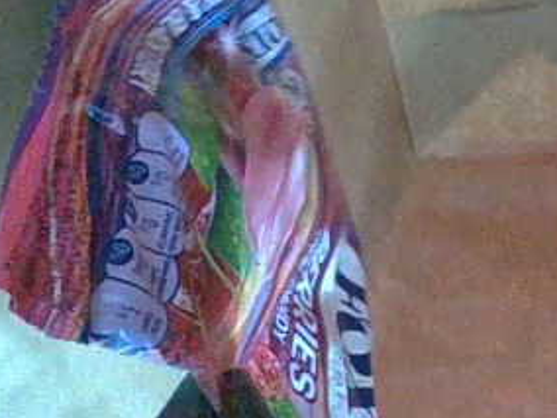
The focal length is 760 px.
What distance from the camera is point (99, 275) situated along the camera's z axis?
12.4 cm

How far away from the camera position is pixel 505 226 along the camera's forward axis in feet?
0.990

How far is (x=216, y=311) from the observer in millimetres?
134

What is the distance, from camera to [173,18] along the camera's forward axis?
0.487 ft

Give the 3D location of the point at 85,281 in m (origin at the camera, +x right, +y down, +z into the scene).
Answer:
(-0.032, 0.012, 0.123)

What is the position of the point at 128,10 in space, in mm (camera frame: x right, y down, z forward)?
(-28, -36, 143)

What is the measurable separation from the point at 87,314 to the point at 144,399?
77 millimetres

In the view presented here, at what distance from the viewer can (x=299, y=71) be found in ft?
0.542

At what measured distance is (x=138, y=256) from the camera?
0.420 feet

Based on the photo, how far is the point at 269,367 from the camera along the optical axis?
0.489 feet

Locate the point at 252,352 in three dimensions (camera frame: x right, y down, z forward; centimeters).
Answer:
(-0.5, 2.7, 14.4)

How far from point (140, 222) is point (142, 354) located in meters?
0.023

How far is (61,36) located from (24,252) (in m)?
0.040

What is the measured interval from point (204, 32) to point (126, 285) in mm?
55

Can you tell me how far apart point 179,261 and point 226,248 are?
11 mm

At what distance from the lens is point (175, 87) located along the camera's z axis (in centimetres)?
14.4

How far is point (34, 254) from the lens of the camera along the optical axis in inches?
4.80
